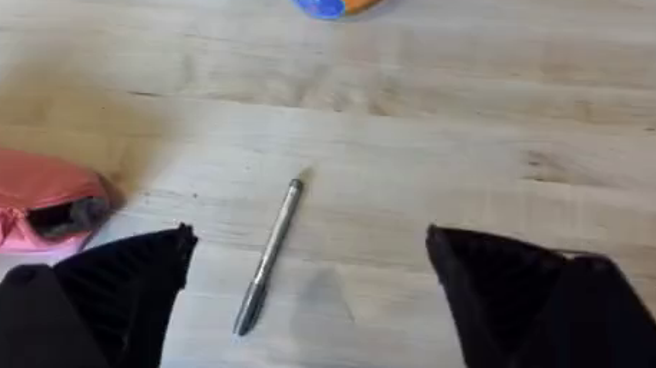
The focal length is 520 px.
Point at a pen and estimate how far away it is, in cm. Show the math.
Position in the image: (269, 254)
Opposite edges: (241, 335), (301, 172)
Span in pixels = √((301 − 241)² + (335 − 172)²) = 174 px
True span ≈ 15.0 cm
Depth = focal length × true span / span in pixels = 520 × 15.0 / 174 = 44.8 cm
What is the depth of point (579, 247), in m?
0.436
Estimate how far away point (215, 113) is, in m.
0.492
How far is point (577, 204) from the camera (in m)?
0.443
